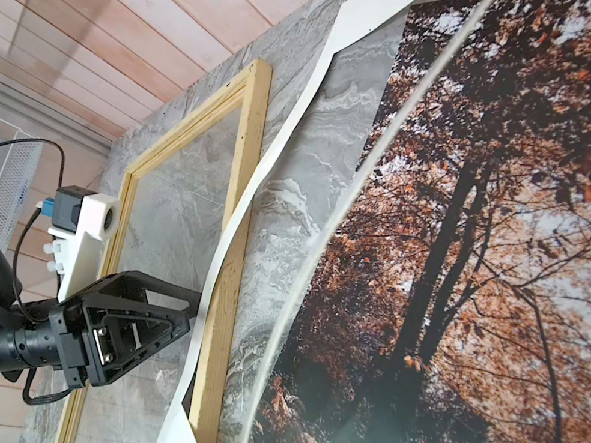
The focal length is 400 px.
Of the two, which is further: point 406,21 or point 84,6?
point 84,6

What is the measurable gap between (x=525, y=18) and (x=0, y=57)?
0.78 metres

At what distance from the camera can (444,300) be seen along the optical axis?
21.5cm

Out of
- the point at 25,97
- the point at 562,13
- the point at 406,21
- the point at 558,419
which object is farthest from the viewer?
the point at 25,97

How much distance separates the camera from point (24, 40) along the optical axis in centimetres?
60.0

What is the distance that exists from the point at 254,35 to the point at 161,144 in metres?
0.19

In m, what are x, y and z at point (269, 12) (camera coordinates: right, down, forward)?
(-0.033, -0.208, 0.451)

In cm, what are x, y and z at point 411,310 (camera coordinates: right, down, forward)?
(5.9, 4.5, 22.5)

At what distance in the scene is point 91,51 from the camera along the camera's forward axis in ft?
1.93

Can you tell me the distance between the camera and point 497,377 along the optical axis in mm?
186

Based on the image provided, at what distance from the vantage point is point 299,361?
0.26 meters

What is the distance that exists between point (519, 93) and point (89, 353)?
0.31 meters

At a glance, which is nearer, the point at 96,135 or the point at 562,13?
the point at 562,13

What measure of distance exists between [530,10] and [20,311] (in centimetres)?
40.3

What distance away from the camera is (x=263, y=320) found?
30.6 centimetres

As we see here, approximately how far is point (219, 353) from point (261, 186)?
0.15 m

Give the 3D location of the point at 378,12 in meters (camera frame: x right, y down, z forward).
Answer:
(0.060, -0.150, 0.340)

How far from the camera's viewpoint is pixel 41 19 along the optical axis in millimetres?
548

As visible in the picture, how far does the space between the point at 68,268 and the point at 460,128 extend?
0.970 feet

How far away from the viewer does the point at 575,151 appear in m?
0.20

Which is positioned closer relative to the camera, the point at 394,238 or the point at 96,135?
the point at 394,238

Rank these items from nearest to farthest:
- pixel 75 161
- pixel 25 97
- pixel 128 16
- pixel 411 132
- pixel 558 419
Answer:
pixel 558 419 < pixel 411 132 < pixel 128 16 < pixel 25 97 < pixel 75 161

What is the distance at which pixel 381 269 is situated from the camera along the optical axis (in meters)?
0.25
